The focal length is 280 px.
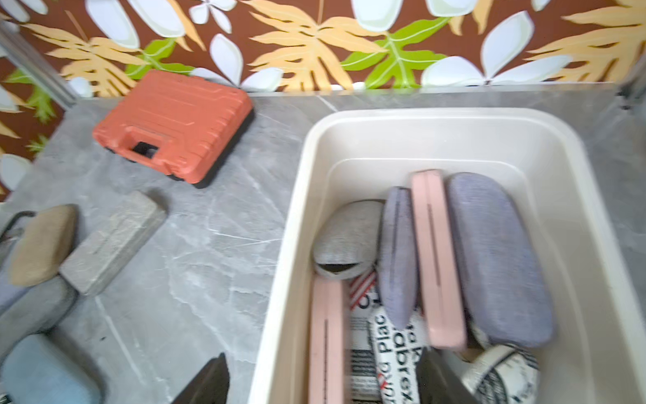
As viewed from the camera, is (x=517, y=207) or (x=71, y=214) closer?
(x=517, y=207)

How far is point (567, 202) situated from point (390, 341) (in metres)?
0.181

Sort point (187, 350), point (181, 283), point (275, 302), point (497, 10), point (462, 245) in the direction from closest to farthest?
point (275, 302), point (462, 245), point (187, 350), point (181, 283), point (497, 10)

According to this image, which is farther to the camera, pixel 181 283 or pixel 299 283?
pixel 181 283

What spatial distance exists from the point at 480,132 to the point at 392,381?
9.17 inches

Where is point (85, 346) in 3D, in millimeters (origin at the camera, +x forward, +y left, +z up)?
(381, 344, -195)

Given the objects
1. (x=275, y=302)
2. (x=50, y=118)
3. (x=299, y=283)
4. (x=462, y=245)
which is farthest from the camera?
(x=50, y=118)

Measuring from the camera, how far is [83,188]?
21.04 inches

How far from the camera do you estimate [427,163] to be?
30.7 centimetres

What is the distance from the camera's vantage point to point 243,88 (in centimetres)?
62.9

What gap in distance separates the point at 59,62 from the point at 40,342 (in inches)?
23.87

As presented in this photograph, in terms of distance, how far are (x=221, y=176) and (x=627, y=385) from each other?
0.511 m

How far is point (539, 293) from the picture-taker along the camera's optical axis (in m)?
0.225

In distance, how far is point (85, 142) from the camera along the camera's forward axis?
602mm

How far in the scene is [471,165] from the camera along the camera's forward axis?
0.976ft

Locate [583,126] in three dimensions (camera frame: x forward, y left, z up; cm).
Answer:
(44.8, -40.4, 10.8)

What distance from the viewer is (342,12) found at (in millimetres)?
474

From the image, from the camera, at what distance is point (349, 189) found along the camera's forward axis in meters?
0.349

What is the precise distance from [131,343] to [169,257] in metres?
0.122

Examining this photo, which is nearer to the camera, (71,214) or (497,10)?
(497,10)

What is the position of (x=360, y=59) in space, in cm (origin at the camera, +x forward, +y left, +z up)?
(53.5, -6.9, 24.8)

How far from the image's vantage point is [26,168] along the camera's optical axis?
63.0 cm

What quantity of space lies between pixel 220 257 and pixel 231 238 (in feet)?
0.104
